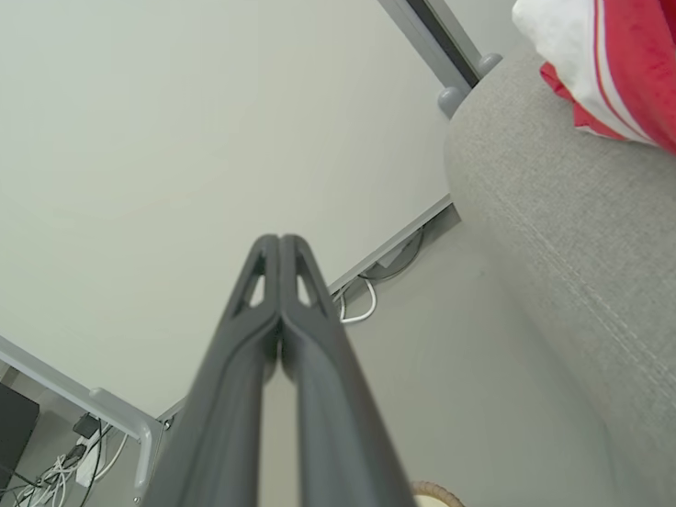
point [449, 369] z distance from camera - 71 cm
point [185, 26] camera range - 62 cm
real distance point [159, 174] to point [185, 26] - 24 cm
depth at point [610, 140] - 28 cm
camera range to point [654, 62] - 19 cm
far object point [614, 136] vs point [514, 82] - point [514, 82]
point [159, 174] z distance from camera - 73 cm
